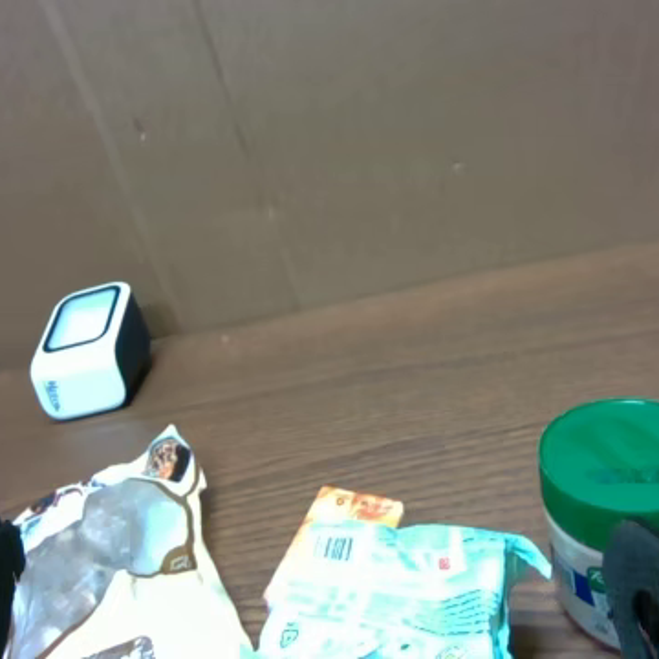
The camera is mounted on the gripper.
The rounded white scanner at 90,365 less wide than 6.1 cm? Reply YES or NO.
NO
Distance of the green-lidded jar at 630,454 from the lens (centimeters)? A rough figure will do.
Roughly 23 cm
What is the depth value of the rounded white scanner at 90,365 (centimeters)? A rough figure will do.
Roughly 55 cm
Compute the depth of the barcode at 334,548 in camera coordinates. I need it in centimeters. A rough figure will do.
Roughly 28 cm
